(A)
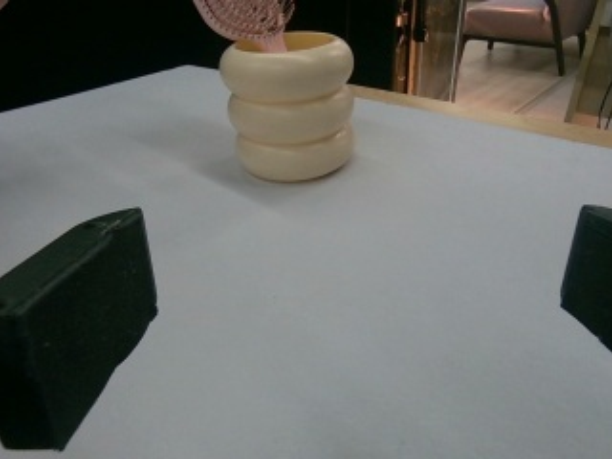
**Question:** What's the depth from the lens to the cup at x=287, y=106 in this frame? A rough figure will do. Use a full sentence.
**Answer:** In this image, the depth of the cup at x=287, y=106 is roughly 30 cm.

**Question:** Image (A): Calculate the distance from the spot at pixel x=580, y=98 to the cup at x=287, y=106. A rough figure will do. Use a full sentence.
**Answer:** The straight-line distance between the spot at pixel x=580, y=98 and the cup at x=287, y=106 is 140 cm.

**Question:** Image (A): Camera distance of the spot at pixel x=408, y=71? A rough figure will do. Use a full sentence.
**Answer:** The spot at pixel x=408, y=71 is at a depth of 155 cm.

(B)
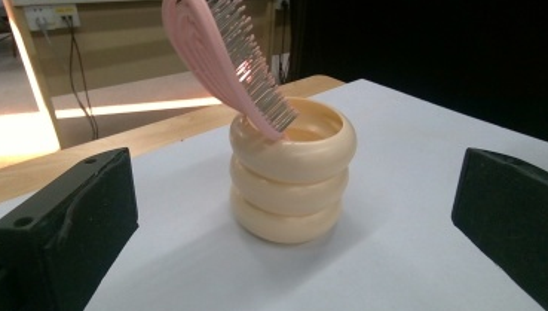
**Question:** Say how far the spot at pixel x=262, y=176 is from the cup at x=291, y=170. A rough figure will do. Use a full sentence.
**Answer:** The cup at x=291, y=170 lies at a distance from the spot at pixel x=262, y=176 of about 3 cm.

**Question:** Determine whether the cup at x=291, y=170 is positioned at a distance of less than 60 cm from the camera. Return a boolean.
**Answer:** true

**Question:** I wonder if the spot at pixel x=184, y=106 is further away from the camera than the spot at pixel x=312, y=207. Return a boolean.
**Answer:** true

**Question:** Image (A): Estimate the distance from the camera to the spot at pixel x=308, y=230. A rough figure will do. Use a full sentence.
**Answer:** The spot at pixel x=308, y=230 appears at a camera distance of 28 cm.

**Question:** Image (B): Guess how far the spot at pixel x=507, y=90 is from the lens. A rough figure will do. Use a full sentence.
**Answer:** The distance between the lens and the spot at pixel x=507, y=90 is 94 cm.

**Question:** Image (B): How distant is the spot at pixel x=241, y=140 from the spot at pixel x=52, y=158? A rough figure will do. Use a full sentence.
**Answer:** Between the spot at pixel x=52, y=158 and the spot at pixel x=241, y=140, the distance is 29 cm.

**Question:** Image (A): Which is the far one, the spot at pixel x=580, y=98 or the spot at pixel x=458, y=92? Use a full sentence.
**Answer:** Checking the spot at pixel x=580, y=98 against the spot at pixel x=458, y=92, the farther from the camera turns out to be the spot at pixel x=458, y=92.

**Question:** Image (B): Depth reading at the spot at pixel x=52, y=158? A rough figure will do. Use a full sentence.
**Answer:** The camera sees the spot at pixel x=52, y=158 at a depth of 39 cm.

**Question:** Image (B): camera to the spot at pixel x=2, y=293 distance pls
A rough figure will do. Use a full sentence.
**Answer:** As far as I can tell, the spot at pixel x=2, y=293 is 5 cm from the camera.

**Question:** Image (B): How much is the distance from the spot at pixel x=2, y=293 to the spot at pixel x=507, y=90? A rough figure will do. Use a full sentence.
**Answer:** The Euclidean distance from the spot at pixel x=2, y=293 to the spot at pixel x=507, y=90 measures 116 cm.

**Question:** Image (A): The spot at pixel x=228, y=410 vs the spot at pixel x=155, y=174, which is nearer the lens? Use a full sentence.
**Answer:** Of the spot at pixel x=228, y=410 and the spot at pixel x=155, y=174, the shallower in depth is the spot at pixel x=228, y=410.

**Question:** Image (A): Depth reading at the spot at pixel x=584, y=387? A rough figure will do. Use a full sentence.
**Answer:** The picture puts the spot at pixel x=584, y=387 at a depth of 17 cm.

